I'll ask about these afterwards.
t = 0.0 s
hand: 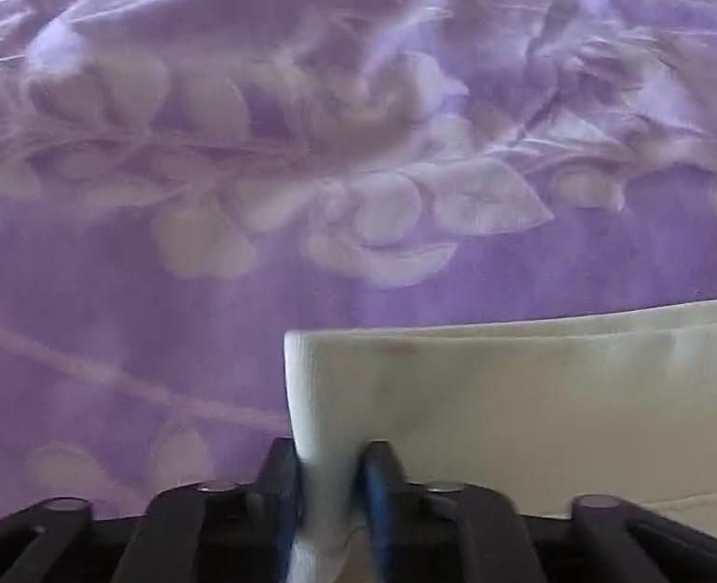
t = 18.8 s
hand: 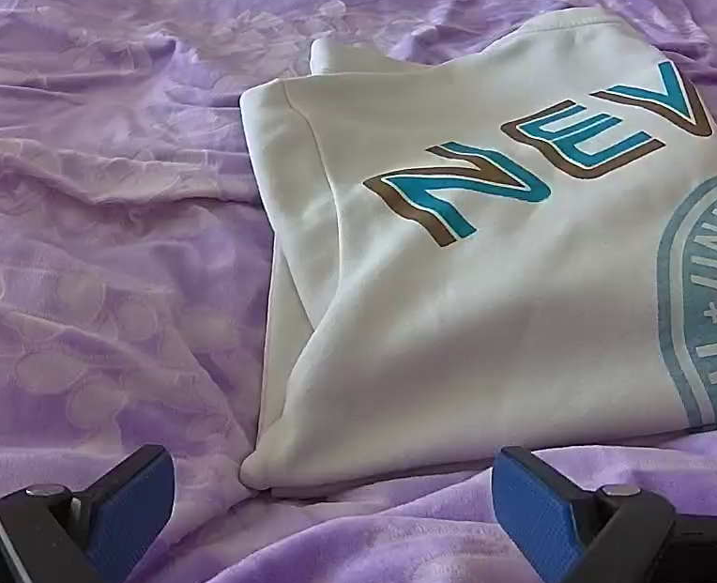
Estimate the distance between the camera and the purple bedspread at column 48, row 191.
Roughly 35.2 centimetres.
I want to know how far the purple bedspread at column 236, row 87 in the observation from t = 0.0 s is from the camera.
Somewhere near 25.4 centimetres.
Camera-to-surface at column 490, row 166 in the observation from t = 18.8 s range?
Around 33.7 centimetres.
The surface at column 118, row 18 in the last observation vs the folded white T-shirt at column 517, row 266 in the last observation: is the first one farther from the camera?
yep
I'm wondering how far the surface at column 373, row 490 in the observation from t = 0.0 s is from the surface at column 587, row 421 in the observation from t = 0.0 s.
My estimate is 6.2 centimetres.
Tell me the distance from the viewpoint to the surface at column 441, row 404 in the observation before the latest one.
The depth is 14.8 centimetres.
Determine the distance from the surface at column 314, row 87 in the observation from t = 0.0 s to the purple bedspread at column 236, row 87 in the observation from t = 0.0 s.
~3.2 centimetres
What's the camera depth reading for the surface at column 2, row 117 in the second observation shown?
It's roughly 41.7 centimetres from the lens.
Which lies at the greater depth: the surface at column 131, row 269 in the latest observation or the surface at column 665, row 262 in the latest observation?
Looks like the surface at column 131, row 269 in the latest observation.
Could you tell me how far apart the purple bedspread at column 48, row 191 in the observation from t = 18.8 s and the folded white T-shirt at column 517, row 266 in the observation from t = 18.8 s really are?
I get 24.7 centimetres.
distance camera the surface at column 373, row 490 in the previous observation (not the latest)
11.6 centimetres from the camera.
